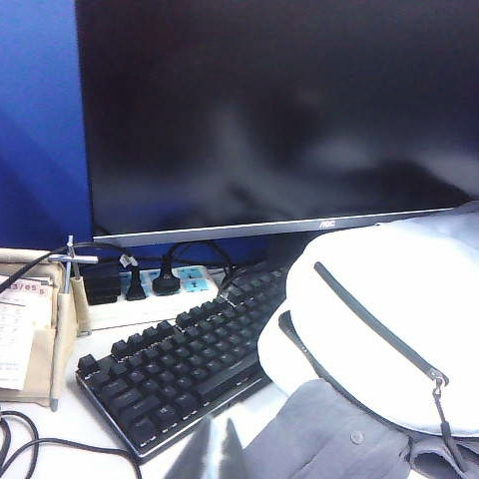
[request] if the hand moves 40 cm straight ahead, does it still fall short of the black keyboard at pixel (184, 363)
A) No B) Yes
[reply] A
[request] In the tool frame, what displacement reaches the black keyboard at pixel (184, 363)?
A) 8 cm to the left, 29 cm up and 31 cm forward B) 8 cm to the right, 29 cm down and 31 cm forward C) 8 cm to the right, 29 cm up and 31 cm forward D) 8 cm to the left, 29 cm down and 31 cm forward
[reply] D
